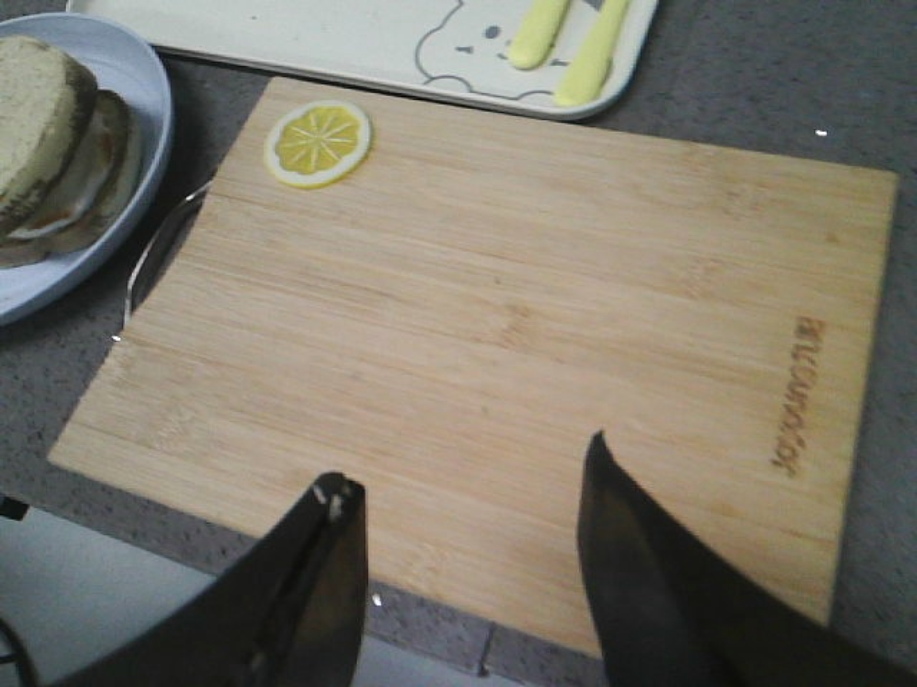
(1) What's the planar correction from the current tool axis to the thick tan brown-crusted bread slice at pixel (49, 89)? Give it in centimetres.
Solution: The gripper should go 20.7 centimetres to the left and 5.7 centimetres up.
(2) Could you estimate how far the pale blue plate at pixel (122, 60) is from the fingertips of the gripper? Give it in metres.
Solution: Estimated at 0.427 metres.
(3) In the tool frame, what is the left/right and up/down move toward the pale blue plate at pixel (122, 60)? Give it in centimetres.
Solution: To line the gripper up with the pale blue plate at pixel (122, 60) in its own frame, it should move 20.9 centimetres to the left and 7.1 centimetres up.
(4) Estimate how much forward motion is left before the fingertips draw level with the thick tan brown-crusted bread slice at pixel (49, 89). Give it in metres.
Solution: 0.274 metres in the pointing direction.
